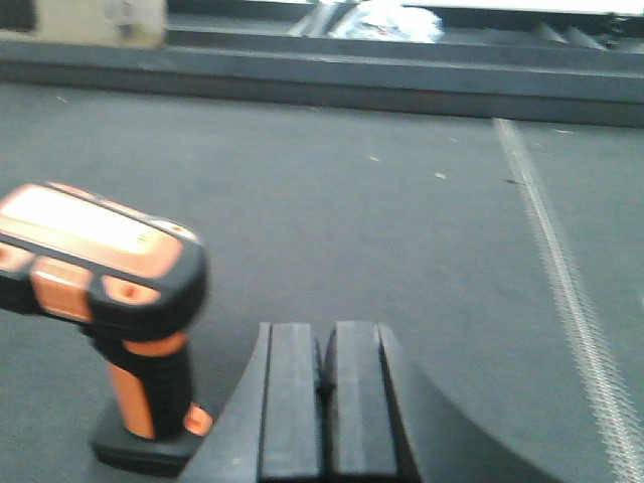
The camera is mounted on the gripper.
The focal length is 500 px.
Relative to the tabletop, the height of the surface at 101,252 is 16.8 cm.
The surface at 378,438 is 23.9 cm above the tabletop.
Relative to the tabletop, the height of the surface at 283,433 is 24.0 cm.
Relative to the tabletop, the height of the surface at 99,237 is 17.1 cm.
